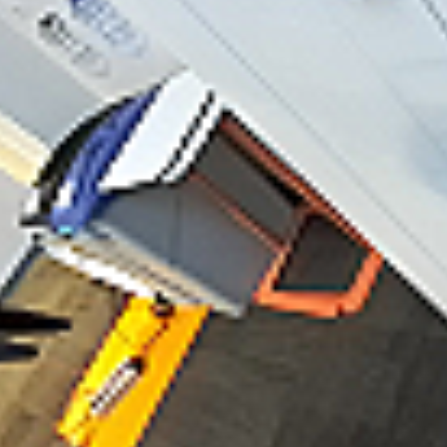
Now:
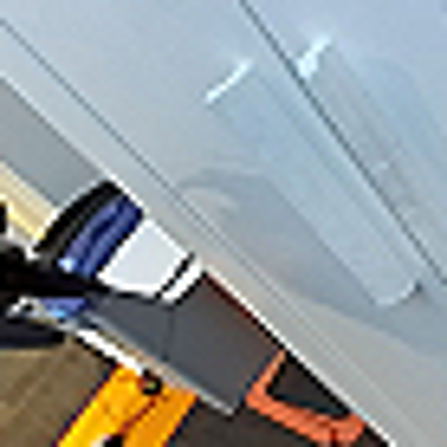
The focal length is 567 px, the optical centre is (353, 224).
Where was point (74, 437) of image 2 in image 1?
[96, 369]
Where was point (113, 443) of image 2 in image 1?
[135, 365]
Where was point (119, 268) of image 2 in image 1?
[120, 172]
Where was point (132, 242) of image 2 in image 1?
[128, 150]
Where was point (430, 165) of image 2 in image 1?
out of view
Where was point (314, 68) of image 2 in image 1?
out of view
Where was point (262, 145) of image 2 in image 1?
out of view
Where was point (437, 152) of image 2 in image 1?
out of view
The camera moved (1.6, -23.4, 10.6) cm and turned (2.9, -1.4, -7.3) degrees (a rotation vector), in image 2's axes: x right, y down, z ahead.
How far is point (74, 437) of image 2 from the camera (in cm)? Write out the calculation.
In image 1: (96, 369)
Lens distortion: small
Corrected for the turn = (96, 369) rotated by (-2.9, 1.4, 7.3) degrees = (91, 365)
Parallax in y = 365 − 437 = -72 px
Pixels from centre = 365 − 224 = 141 px
Depth = (focal length × move down − pixels from centre × move ahead) ÷ parallax = (567 × (-23.4) − 141 × 10.6) ÷ (-72) = (-13267.8 − 1494.6) ÷ (-72) = -14762.4 ÷ (-72) = 205.0 cm
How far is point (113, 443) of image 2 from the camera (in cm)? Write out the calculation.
In image 1: (135, 365)
Lens distortion: small
Corrected for the turn = (135, 365) rotated by (-2.9, 1.4, 7.3) degrees = (130, 366)
Parallax in y = 366 − 443 = -77 px
Pixels from centre = 366 − 224 = 142 px
Depth = (focal length × move down − pixels from centre × move ahead) ÷ parallax = (567 × (-23.4) − 142 × 10.6) ÷ (-77) = (-13267.8 − 1505.2) ÷ (-77) = -14773 ÷ (-77) = 191.9 cm
